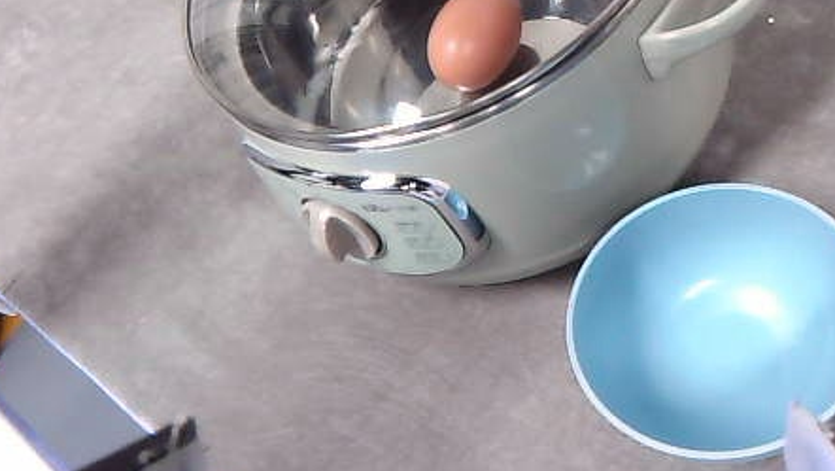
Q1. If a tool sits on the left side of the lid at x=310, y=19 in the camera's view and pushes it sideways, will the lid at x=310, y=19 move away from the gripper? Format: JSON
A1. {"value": "no"}

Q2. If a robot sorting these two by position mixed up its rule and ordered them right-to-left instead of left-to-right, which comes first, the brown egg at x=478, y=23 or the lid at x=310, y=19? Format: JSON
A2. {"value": "the brown egg"}

